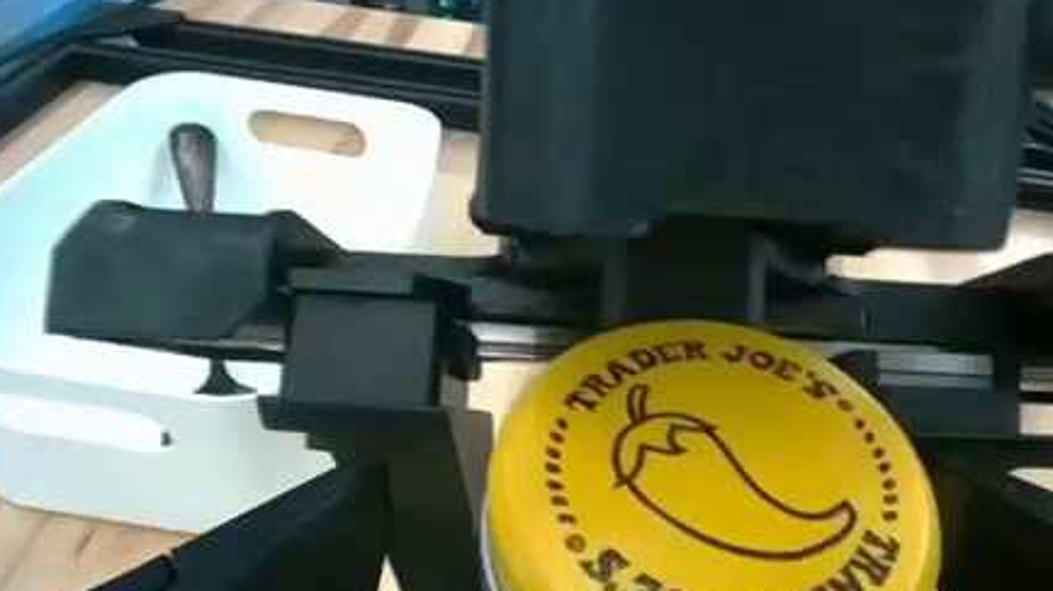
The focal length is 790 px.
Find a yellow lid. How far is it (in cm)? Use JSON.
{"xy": [716, 526], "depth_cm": 7.8}
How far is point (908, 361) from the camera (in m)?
0.129
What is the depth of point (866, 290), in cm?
13.5
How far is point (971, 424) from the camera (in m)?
0.121
